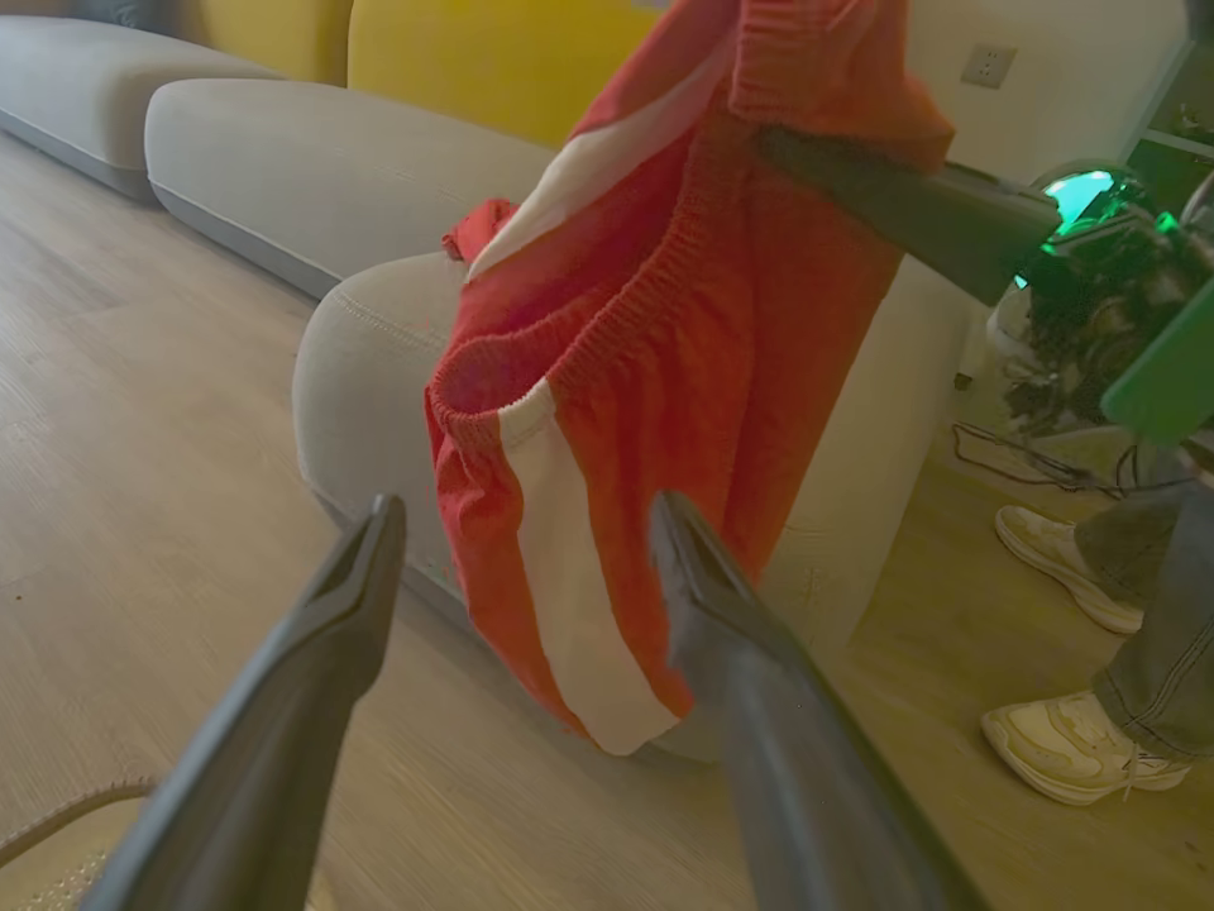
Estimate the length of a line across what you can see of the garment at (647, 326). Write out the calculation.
Physical size ≈ 12.6 cm
Edge pixels: (481, 252), (830, 408)
Size in the image = √((830 - 481)² + (408 - 252)²) = 382 px
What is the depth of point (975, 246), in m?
0.166
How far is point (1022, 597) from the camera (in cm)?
94.4
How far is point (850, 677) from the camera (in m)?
0.756
